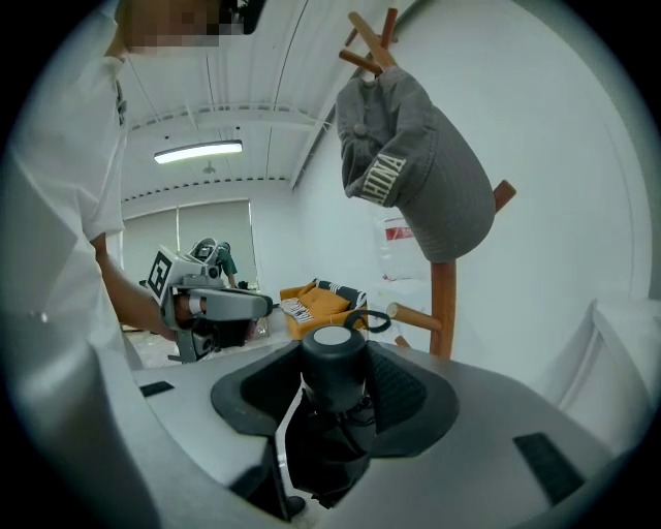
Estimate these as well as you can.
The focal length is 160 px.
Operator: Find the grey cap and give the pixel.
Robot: (423,175)
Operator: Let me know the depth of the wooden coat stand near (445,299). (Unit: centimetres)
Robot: 17
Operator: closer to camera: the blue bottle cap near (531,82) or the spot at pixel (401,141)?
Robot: not visible
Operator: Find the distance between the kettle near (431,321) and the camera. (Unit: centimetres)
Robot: not in this picture
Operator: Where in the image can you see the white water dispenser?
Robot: not in the image
